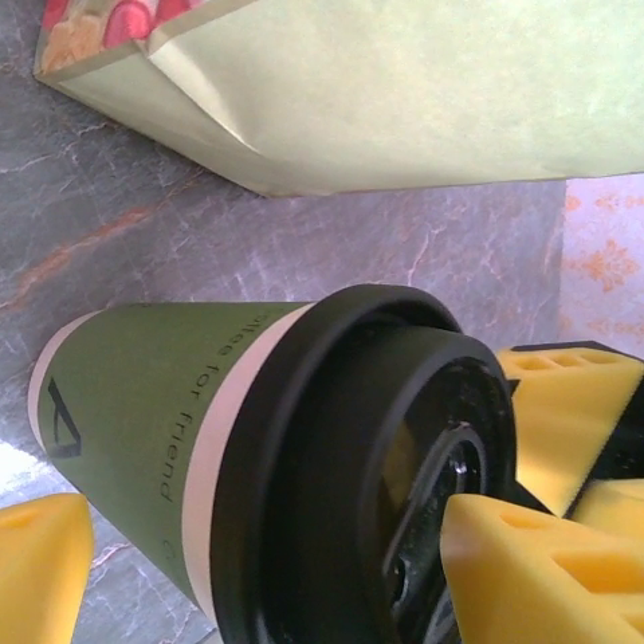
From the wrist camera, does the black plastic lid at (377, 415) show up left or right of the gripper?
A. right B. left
A
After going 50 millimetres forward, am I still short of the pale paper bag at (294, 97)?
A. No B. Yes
B
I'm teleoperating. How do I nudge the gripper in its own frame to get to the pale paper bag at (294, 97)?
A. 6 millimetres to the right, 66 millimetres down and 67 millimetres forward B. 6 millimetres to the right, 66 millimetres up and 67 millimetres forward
B
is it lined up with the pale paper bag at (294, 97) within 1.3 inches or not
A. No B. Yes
A
